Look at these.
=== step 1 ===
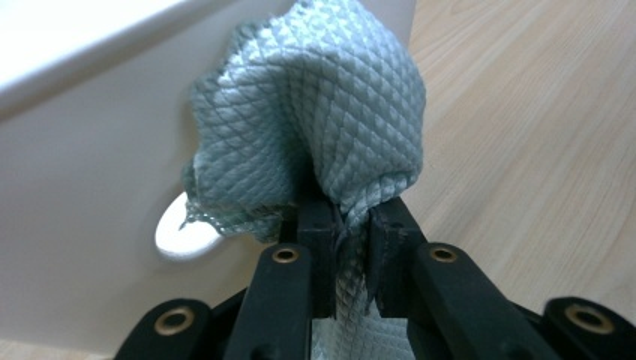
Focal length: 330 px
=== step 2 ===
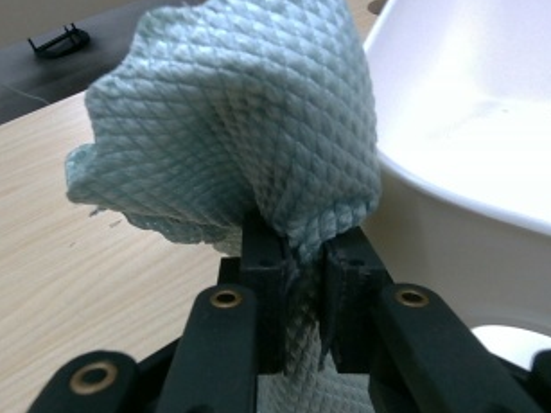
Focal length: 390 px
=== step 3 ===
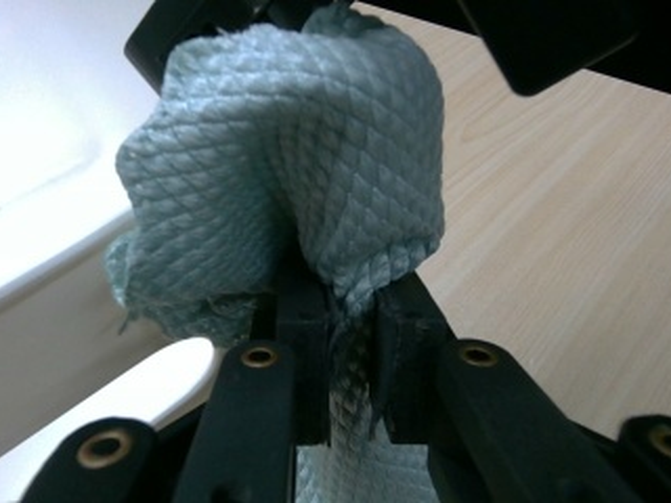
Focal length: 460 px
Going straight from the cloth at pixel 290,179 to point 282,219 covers 1.2cm.
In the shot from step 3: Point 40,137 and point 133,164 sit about 25.6cm from each other.
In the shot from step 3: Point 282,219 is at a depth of 9.3cm.
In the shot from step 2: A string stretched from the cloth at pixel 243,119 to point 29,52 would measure 241.7cm.
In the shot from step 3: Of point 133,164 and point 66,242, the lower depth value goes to point 133,164.
